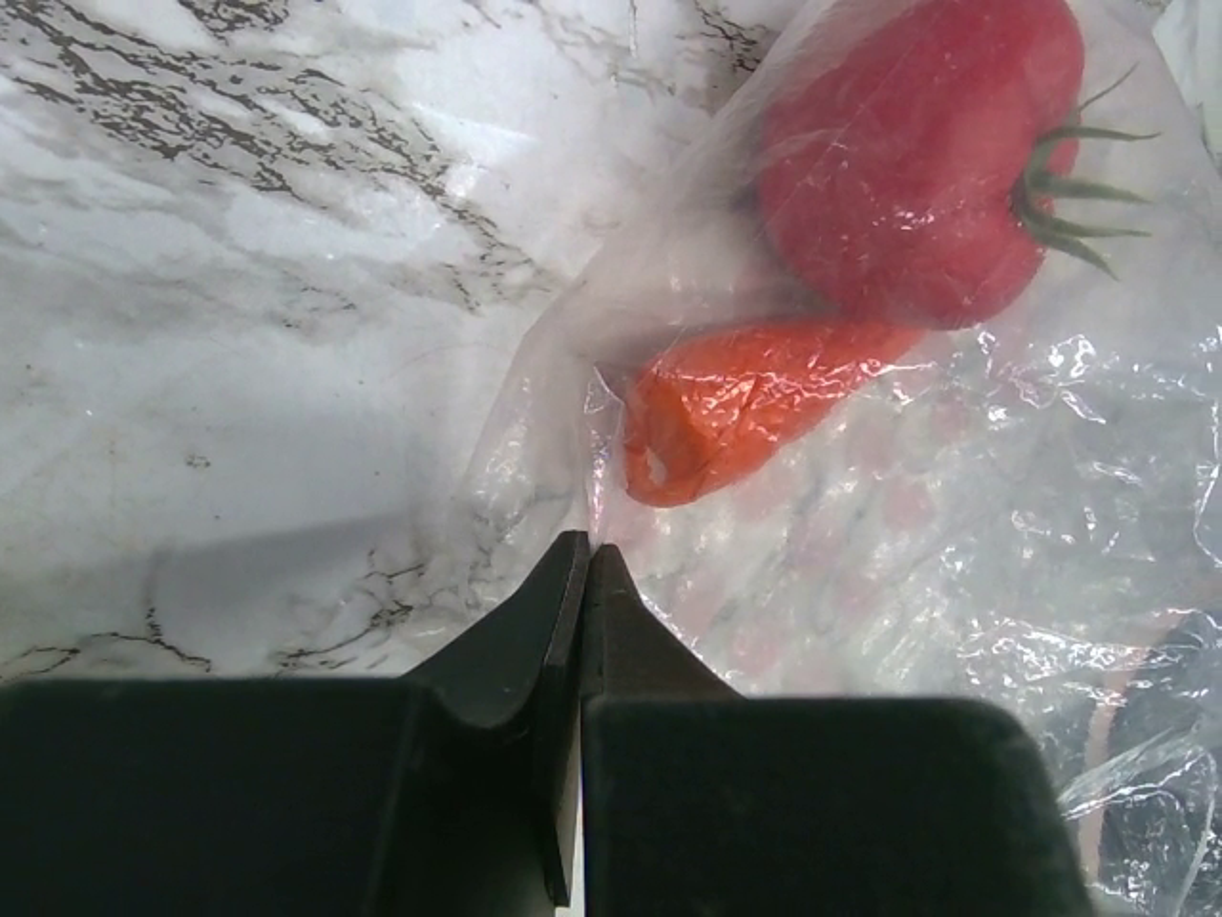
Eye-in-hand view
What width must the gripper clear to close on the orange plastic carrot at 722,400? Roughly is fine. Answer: About 1 in, judging by the image.
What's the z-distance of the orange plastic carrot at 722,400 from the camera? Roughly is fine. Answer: It's 6 in away.
